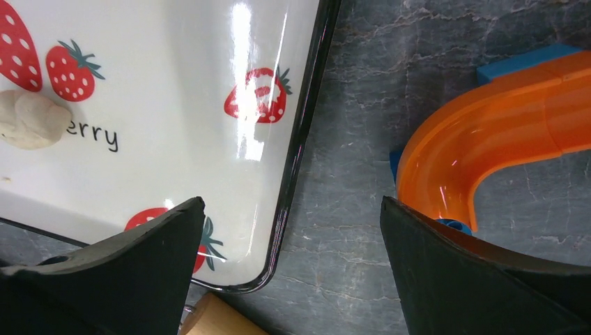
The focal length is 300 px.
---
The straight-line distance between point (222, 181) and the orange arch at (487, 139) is 15 cm.
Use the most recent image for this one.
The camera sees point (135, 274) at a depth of 8 cm.
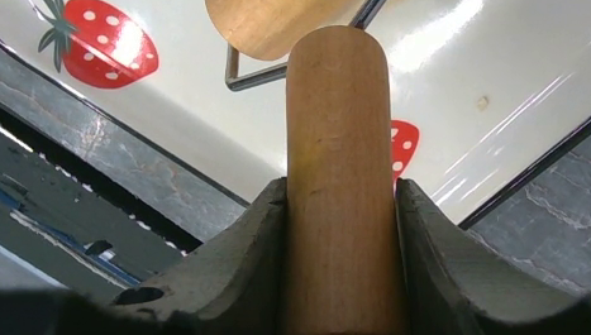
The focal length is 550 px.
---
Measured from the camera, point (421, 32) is 22 cm away.
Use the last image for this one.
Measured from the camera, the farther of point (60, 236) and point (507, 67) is point (60, 236).
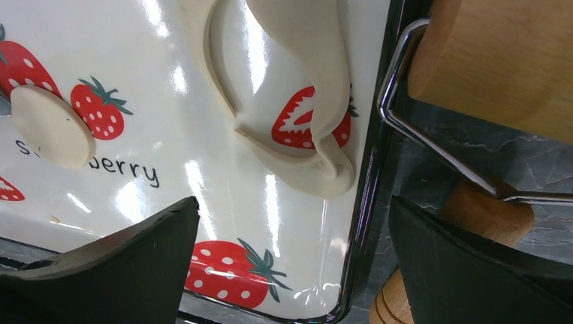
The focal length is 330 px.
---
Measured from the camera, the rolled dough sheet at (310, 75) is 12 cm away.
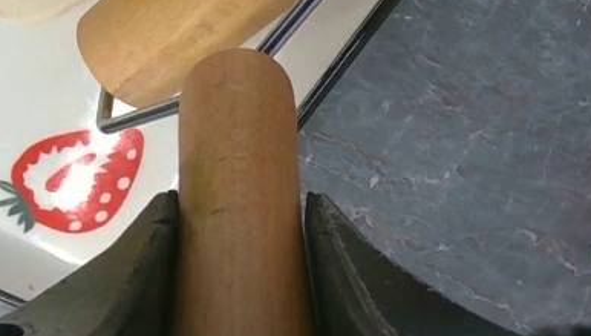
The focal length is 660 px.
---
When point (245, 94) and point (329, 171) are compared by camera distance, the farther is point (329, 171).
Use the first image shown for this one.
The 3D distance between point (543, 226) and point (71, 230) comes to 35 cm.
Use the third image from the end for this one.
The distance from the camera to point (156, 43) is 26 cm.
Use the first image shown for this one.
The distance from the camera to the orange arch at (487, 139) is 12 cm.
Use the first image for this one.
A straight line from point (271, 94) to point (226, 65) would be 3 cm long.
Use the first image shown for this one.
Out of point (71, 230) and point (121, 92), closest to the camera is point (121, 92).
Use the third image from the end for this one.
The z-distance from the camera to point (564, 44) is 20 cm.
